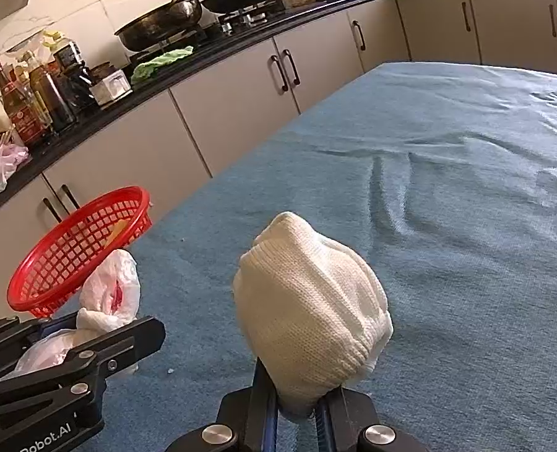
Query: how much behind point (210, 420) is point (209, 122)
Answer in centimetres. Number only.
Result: 87.6
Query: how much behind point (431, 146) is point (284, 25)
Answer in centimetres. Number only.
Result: 81.2
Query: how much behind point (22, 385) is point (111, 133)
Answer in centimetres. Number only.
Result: 75.1
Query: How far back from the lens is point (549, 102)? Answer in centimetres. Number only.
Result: 30.9
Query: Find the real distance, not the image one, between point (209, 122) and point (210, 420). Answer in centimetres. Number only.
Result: 97.3
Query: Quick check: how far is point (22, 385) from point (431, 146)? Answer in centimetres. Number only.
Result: 32.6
